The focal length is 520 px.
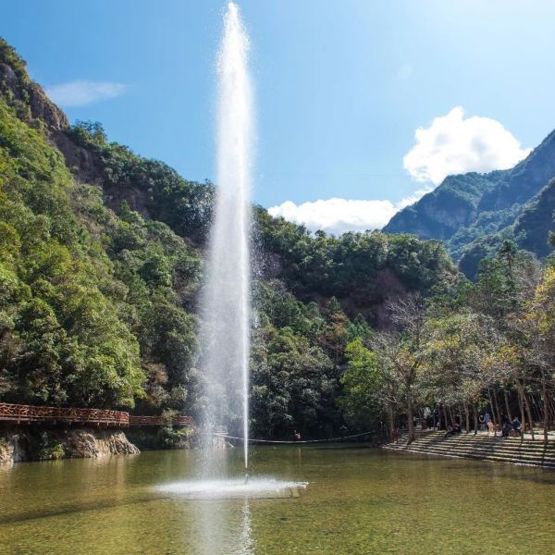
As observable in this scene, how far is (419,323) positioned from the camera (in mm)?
37281

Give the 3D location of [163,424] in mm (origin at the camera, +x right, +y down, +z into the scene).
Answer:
(-9456, 12136, 43312)

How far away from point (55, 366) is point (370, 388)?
76.2 feet

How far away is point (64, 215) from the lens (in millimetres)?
47375

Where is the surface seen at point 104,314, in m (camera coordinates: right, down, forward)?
(-11.51, 2.50, 34.91)

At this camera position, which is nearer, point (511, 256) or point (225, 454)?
point (225, 454)

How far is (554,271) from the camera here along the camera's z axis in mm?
20156

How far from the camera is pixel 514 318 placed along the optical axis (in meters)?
25.7

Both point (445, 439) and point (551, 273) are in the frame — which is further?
point (445, 439)

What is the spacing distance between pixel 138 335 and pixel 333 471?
3122 cm

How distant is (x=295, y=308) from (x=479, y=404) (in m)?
36.5

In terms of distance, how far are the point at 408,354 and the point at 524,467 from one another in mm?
17176

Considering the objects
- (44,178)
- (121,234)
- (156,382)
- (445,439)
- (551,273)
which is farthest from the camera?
(121,234)

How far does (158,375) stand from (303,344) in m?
20.9

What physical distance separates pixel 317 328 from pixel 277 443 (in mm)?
20509

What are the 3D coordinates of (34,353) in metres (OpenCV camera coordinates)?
(-13.26, 4.17, 28.58)

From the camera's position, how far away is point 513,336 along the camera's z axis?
27.3m

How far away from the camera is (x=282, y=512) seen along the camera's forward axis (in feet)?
36.7

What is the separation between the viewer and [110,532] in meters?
9.48

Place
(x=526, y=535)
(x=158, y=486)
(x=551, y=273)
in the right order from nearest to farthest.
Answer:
(x=526, y=535) < (x=158, y=486) < (x=551, y=273)

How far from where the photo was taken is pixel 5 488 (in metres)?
15.9

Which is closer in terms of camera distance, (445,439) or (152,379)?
(445,439)

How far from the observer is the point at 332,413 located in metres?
55.0
